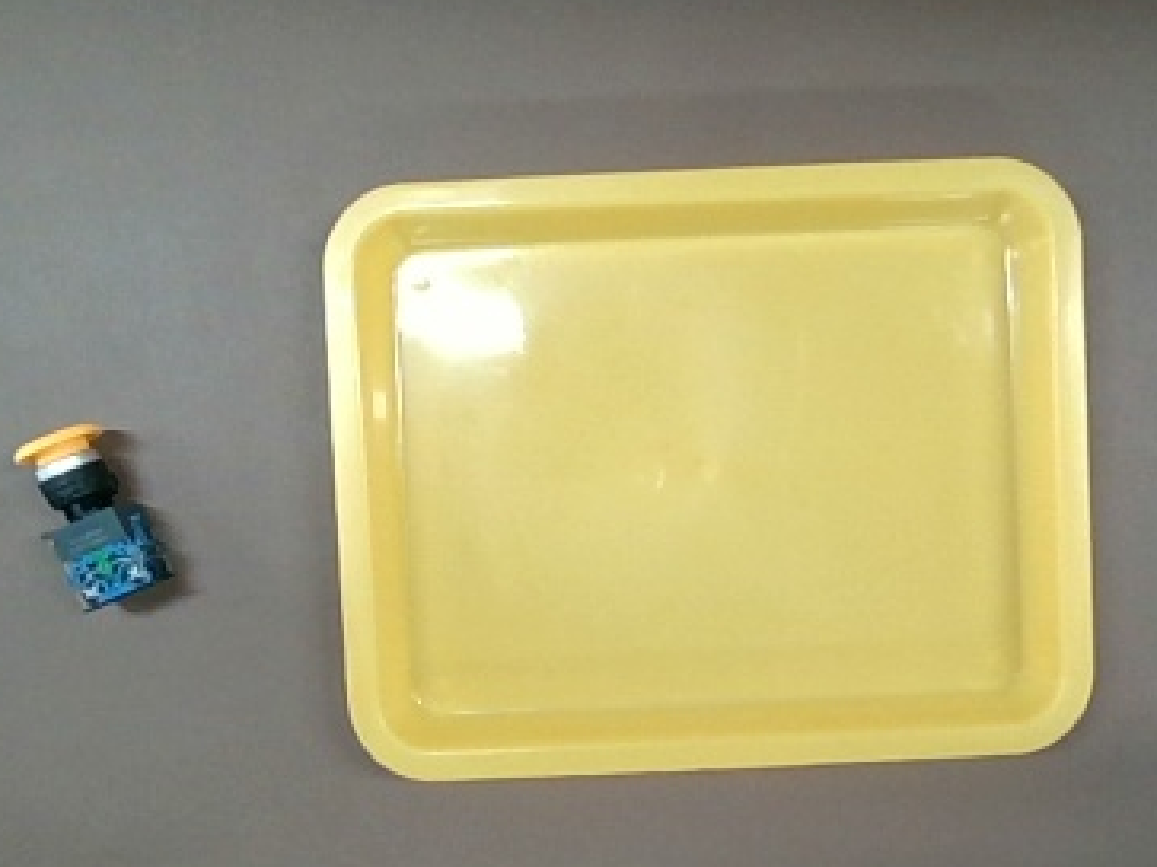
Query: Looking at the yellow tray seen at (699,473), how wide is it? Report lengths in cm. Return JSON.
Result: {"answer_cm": 33.6}
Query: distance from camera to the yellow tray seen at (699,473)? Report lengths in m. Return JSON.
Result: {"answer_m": 0.575}
